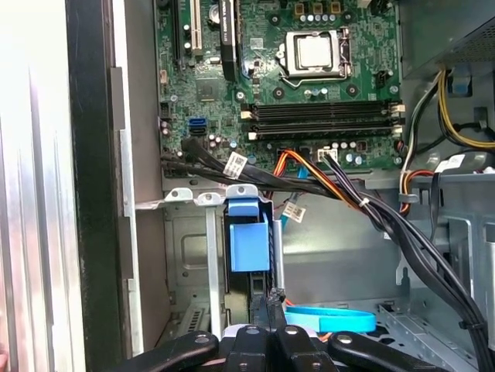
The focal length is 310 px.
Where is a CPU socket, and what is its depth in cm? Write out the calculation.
Pixel: (310, 54)
Edges: (277, 58), (349, 53)
Size in pixels = sqrt((349 - 277)^2 + (58 - 53)^2) = 72 px
Actual size: about 7.3 cm
Distance = focal length * actual size / size in pixels = 310 * 7.3 / 72 = 31.4 cm
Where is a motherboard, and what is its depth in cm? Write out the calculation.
Pixel: (264, 77)
Edges: (159, 85), (399, 85)
Size in pixels = 399 - 159 = 240 px
Actual size: about 24.4 cm
Distance = focal length * actual size / size in pixels = 310 * 24.4 / 240 = 31.5 cm
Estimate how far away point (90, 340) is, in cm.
14.9
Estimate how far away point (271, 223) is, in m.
0.182
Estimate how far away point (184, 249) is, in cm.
32.0
